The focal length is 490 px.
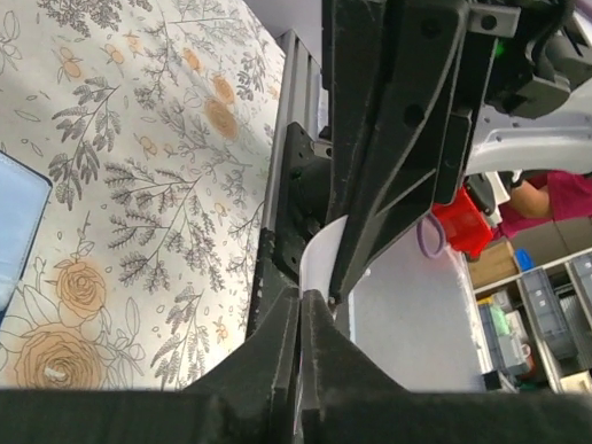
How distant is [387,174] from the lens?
198 mm

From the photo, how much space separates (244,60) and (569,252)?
4.645 meters

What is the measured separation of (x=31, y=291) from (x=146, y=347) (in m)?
0.064

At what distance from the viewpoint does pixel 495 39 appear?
204 mm

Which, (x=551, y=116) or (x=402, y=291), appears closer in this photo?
(x=551, y=116)

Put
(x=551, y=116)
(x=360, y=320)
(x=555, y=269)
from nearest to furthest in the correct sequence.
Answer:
(x=551, y=116)
(x=360, y=320)
(x=555, y=269)

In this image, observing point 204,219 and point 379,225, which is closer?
point 379,225

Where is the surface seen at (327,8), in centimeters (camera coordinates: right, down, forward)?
(1.3, -8.8, 20.5)

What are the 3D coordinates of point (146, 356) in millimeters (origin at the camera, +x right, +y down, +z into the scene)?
(-77, 69, 253)

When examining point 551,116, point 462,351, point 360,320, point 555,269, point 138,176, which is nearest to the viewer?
point 138,176

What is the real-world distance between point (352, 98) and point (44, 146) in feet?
0.534

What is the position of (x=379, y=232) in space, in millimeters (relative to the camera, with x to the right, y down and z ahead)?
(38, 5, 224)

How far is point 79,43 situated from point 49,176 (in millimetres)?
109

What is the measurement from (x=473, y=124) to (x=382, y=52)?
0.195 ft

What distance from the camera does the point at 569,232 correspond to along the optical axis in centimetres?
449.3

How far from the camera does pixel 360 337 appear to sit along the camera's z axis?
0.462m

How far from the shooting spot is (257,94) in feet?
1.646

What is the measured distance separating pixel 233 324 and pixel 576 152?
0.343 meters

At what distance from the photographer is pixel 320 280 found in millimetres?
198

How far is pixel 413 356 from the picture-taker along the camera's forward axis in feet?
1.832

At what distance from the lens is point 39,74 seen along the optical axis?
0.903 feet

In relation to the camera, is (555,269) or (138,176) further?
(555,269)

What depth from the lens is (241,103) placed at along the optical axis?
18.28 inches
